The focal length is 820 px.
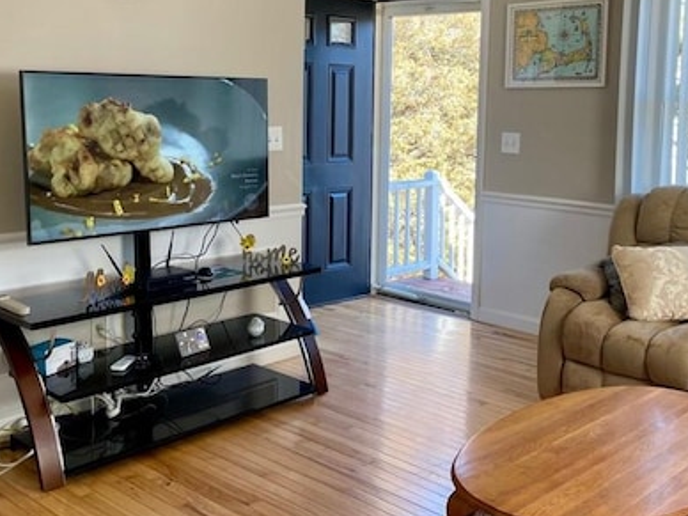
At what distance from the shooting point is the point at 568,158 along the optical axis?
4622 mm

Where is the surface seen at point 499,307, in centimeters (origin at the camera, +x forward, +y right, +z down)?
(509, 97, 31)

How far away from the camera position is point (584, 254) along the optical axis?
460 cm

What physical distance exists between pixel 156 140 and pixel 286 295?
990 millimetres

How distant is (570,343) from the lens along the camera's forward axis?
3.51 metres

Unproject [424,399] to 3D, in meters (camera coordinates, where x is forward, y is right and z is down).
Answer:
(3.86, 0.38, 0.65)

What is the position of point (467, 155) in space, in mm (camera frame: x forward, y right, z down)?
(6795, 1036, -864)

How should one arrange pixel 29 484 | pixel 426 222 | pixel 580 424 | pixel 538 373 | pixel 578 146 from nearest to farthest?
pixel 580 424 < pixel 29 484 < pixel 538 373 < pixel 578 146 < pixel 426 222

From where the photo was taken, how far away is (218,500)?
2938 mm

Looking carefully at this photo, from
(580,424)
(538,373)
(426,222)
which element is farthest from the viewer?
(426,222)

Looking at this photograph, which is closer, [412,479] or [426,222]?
[412,479]

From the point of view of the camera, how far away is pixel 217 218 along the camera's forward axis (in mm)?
3658

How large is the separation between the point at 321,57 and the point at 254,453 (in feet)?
9.17

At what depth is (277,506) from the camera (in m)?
2.89

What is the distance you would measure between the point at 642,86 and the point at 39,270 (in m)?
3.07

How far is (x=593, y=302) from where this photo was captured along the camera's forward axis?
3582mm

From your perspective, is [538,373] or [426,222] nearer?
[538,373]

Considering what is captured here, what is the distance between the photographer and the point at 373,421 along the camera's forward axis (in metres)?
3.62

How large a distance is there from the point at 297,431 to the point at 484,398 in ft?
3.07

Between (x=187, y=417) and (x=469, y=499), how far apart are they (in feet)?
5.77

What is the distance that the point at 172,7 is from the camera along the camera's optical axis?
368 centimetres

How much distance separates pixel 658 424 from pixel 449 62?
14.3ft

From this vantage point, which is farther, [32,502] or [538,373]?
[538,373]
